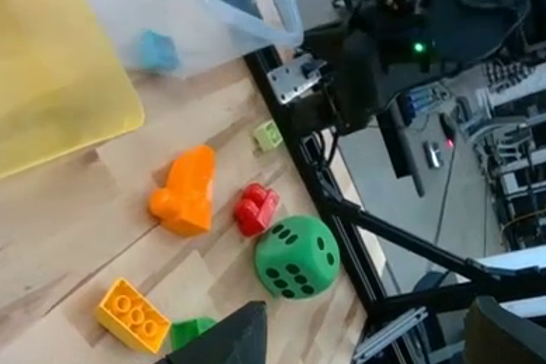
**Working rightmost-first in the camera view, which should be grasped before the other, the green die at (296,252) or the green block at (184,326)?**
the green die

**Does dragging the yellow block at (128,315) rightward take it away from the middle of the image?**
no

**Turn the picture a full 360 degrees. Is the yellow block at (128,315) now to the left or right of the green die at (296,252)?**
left

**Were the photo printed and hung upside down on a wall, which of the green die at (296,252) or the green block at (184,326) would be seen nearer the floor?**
the green die

